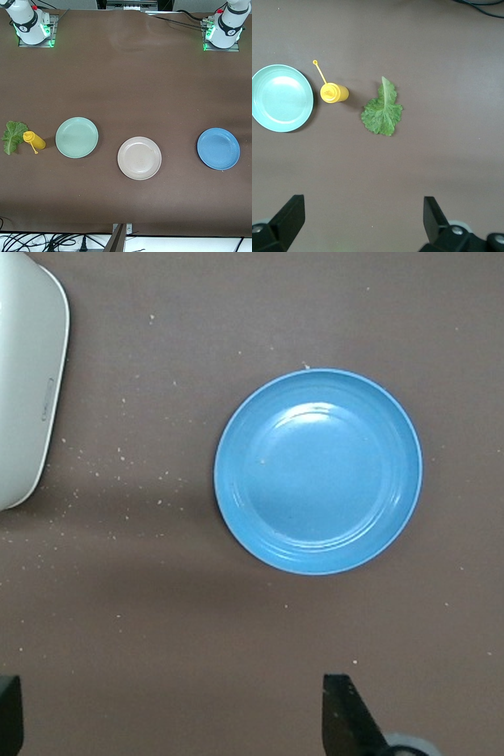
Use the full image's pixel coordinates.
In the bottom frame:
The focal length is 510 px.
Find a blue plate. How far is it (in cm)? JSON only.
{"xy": [318, 470], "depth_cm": 50.0}
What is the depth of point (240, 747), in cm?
55.8
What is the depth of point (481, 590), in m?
0.535
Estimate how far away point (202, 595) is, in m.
0.526
